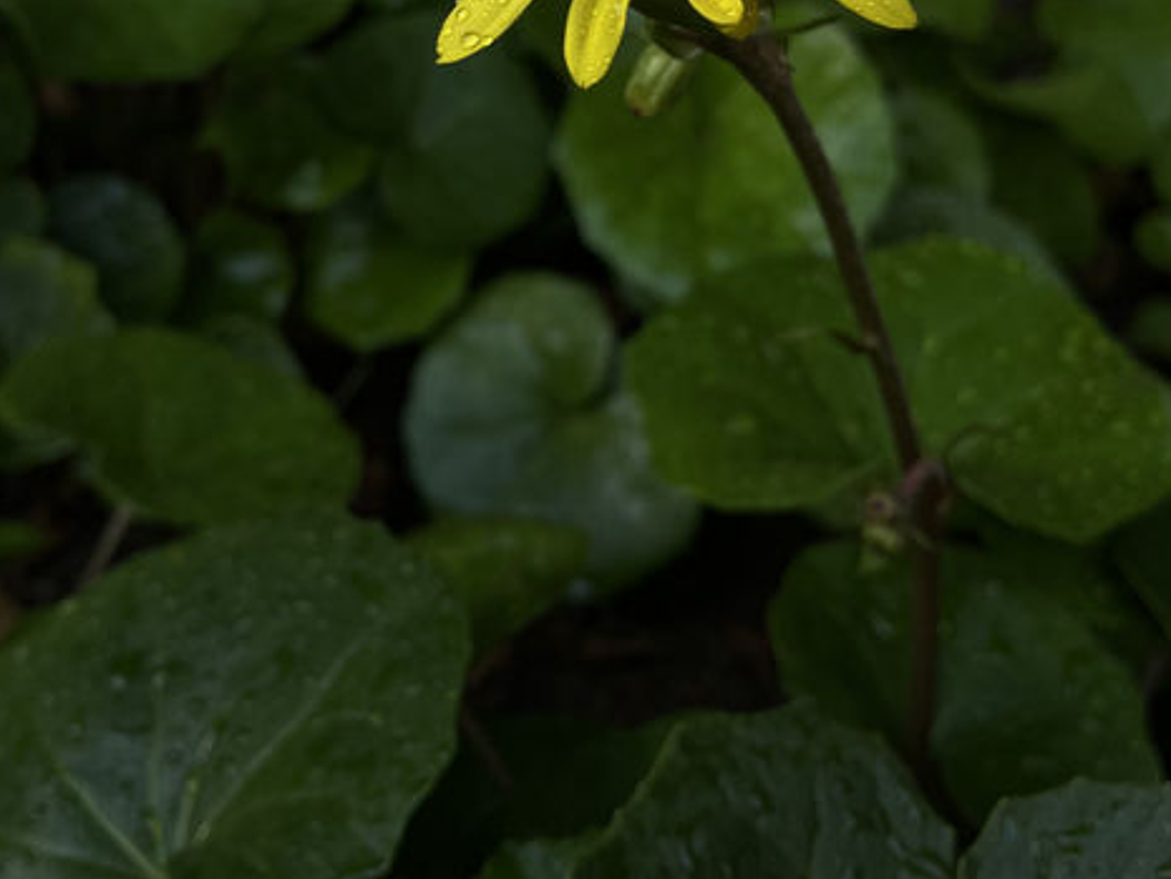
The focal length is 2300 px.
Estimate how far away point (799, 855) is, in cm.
24.7
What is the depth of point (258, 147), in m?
0.389
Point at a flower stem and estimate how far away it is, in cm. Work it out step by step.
Position in the image: (880, 356)
Edges: (774, 39), (933, 787)
Size in pixels = sqrt((933 - 774)^2 + (787 - 39)^2) = 765 px
Physical size ≈ 8.4 cm
Distance from the camera = focal length * physical size / size in pixels = 2300 * 8.4 / 765 = 25.3 cm
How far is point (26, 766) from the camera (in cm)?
26.6
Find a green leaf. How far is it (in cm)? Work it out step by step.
Position in the image: (958, 374)
Edges: (630, 363), (1164, 414)
Size in pixels = sqrt((1164 - 630)^2 + (414 - 363)^2) = 536 px
Physical size ≈ 7.2 cm
Distance from the camera = focal length * physical size / size in pixels = 2300 * 7.2 / 536 = 30.9 cm
